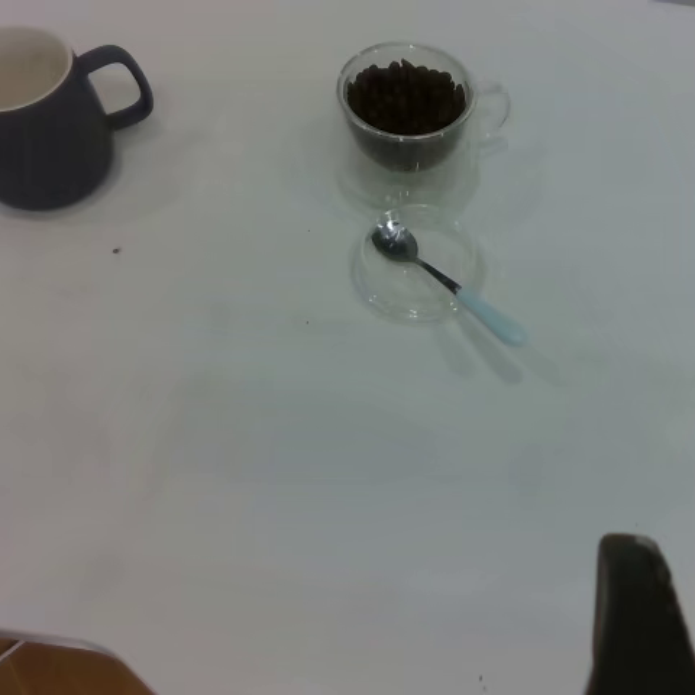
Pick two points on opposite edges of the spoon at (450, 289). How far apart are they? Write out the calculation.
Real size ≈ 12.4 cm
Edge pixels: (376, 225), (515, 345)
Size in pixels = √((515 − 376)² + (345 − 225)²) = 184 px
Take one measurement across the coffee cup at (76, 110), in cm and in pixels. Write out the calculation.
Real size ≈ 9.3 cm
Edge pixels: (76, 55), (76, 201)
Size in pixels = 201 − 55 = 146 px
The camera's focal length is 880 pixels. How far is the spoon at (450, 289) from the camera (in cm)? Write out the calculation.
Distance from the camera = focal length × real size ÷ size in pixels = 880 × 12.4 ÷ 184 = 59.3 cm
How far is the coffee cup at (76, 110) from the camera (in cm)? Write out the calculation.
Distance from the camera = focal length × real size ÷ size in pixels = 880 × 9.3 ÷ 146 = 56.1 cm
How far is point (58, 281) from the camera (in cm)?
55.0
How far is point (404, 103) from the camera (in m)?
0.555
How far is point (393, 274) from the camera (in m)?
0.568
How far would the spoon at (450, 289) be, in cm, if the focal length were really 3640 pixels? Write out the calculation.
Distance from the camera = focal length × real size ÷ size in pixels = 3640 × 12.4 ÷ 184 = 245.3 cm
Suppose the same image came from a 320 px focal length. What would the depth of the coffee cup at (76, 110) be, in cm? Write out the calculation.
Distance from the camera = focal length × real size ÷ size in pixels = 320 × 9.3 ÷ 146 = 20.4 cm
